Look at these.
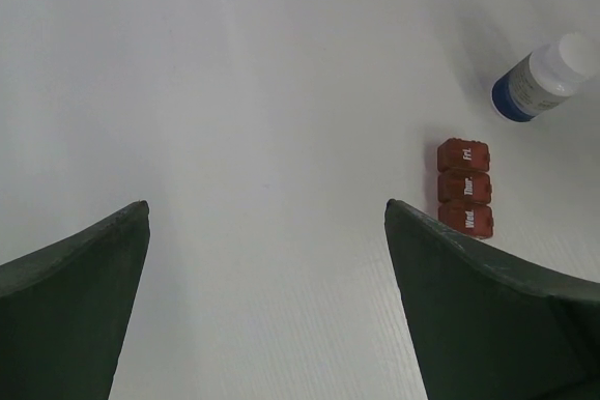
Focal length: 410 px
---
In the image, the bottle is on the right.
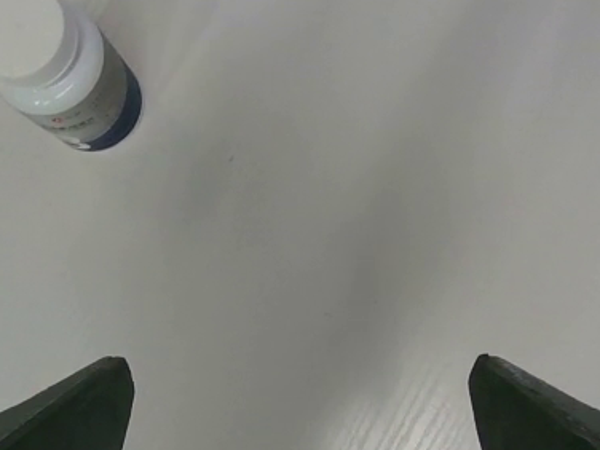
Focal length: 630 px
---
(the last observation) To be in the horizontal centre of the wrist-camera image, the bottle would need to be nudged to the right.
